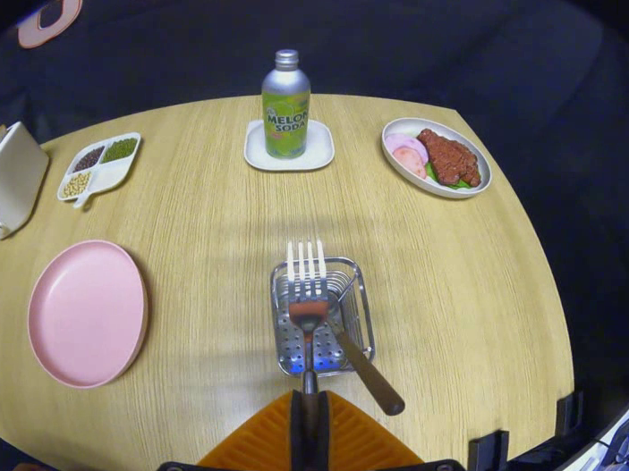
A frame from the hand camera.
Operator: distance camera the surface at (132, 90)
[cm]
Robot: About 56.7 cm.
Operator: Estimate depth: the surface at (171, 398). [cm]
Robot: About 23.4 cm.
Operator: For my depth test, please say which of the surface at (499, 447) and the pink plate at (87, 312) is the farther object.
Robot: The pink plate at (87, 312).
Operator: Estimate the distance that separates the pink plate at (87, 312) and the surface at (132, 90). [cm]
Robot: About 65.4 cm.
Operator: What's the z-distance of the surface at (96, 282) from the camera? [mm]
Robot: About 300 mm.
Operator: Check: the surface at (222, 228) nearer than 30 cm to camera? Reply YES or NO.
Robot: NO.
